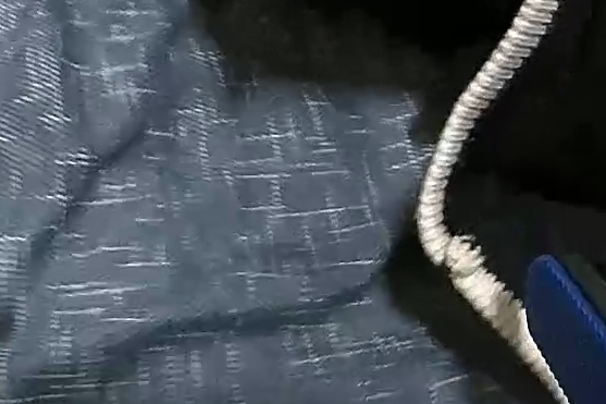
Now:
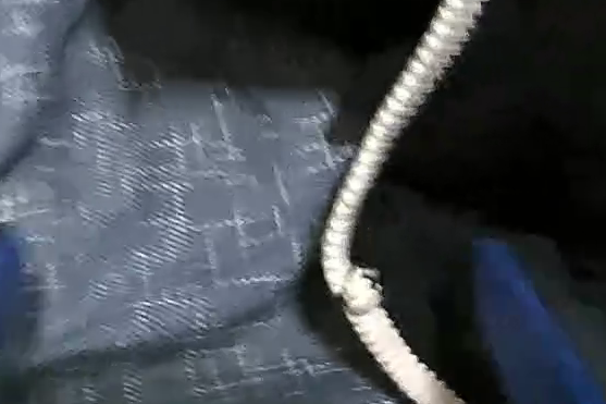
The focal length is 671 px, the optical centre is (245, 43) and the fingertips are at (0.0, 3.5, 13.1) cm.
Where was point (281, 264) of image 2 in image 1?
[373, 249]
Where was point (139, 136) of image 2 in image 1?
[238, 130]
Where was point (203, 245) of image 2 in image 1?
[301, 231]
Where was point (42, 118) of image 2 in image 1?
[147, 110]
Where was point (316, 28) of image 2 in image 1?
[403, 31]
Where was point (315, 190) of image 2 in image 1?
[400, 183]
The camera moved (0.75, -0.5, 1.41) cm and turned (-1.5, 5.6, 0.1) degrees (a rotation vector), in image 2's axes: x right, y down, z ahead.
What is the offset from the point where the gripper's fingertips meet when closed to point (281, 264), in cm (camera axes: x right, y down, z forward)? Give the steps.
Same point in image 1: (373, 249)
Lens distortion: small
Without the rotation = (373, 249) rotated by (1.5, -5.6, -0.1) degrees = (306, 227)
Shift in y = 227 - 264 = -37 px
Pixels from centre = 227 - 43 = 184 px
Depth = (focal length * move down - pixels from centre * move ahead) / shift = (671 * (-0.5) - 184 * 1.41) / (-37) = (-335.5 - 259.44) / (-37) = -594.94 / (-37) = 16.1 cm
Right of the camera ~ 0.9 cm
Down from the camera ~ 5.5 cm
From the fingertips = (right, down, depth) - fingertips = (0.9, 5.5, 16.1) - (0.0, 3.5, 13.1) = (0.9, 2.0, 3.0) cm
Between the fingers? no
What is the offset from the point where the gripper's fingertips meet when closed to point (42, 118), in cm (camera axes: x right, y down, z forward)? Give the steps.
Same point in image 1: (147, 110)
Lens distortion: too large to triangulate
Estimated depth ~ 16.3 cm
Right of the camera ~ -5.1 cm
Down from the camera ~ 1.9 cm
From the fingertips = (right, down, depth) - fingertips = (-5.1, 1.9, 16.3) - (0.0, 3.5, 13.1) = (-5.1, -1.6, 3.2) cm
Between the fingers? no
